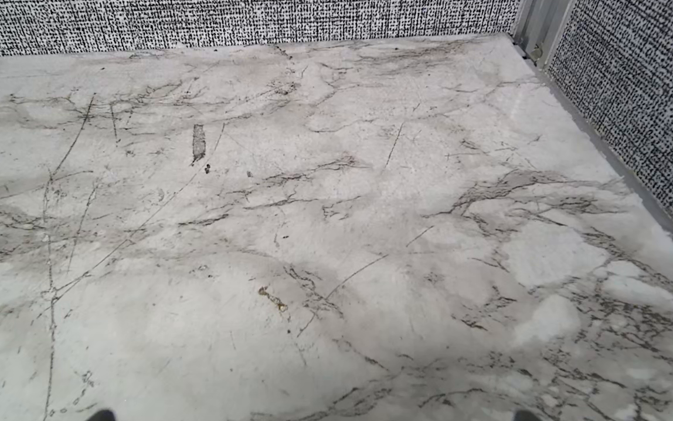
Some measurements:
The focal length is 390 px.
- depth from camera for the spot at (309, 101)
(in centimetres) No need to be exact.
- around 33 centimetres
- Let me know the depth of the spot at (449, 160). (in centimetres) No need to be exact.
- around 28 centimetres
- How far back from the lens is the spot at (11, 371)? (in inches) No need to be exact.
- around 7 inches
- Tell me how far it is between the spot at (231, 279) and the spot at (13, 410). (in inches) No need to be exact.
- around 4 inches
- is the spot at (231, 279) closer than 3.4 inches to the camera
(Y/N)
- N
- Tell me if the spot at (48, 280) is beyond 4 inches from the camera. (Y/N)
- Y
